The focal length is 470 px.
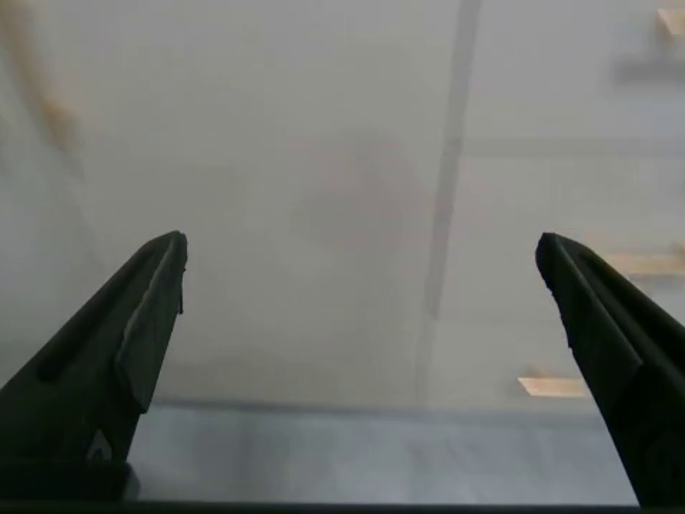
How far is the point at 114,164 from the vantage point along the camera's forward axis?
16.36 inches

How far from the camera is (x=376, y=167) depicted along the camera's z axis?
0.402 m

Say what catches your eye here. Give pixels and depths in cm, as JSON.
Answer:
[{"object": "drawer fronts", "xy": [618, 170], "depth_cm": 39.2}]

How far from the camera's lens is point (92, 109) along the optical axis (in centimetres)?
38.0

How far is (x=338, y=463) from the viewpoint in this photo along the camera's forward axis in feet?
2.535

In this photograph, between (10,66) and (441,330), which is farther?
(441,330)

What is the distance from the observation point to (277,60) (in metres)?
0.346

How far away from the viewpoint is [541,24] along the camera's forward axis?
32.2 centimetres

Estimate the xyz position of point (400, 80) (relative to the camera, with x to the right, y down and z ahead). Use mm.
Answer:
(44, -132, 352)

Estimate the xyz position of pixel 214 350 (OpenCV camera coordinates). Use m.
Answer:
(-0.164, 0.120, 0.596)

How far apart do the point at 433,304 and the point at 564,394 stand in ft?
0.810

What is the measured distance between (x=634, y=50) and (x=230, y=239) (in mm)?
367

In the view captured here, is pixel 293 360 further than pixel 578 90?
Yes

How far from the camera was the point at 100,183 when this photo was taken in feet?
1.408

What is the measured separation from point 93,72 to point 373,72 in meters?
0.218

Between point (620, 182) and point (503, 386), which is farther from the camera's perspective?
point (503, 386)

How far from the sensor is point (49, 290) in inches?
20.93

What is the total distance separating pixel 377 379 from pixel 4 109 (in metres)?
0.491
